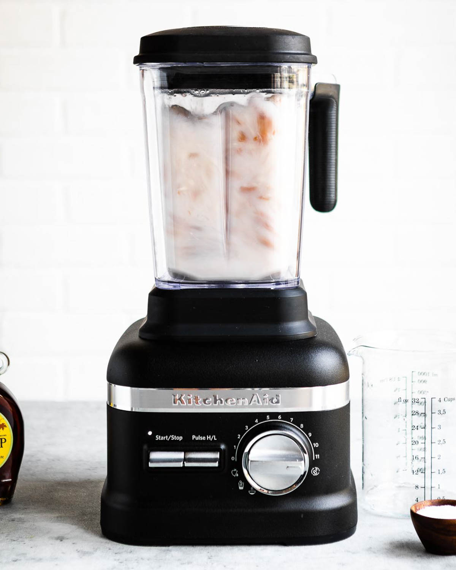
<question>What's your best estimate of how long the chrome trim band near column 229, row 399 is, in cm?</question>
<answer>20.1 cm</answer>
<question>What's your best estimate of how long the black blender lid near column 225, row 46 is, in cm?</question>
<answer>14.1 cm</answer>
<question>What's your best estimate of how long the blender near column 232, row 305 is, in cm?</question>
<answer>43.1 cm</answer>
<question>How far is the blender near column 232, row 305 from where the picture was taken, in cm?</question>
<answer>106.8 cm</answer>
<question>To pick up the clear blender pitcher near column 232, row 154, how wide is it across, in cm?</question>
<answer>16.0 cm</answer>
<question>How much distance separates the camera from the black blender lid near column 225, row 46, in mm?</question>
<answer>1038 mm</answer>
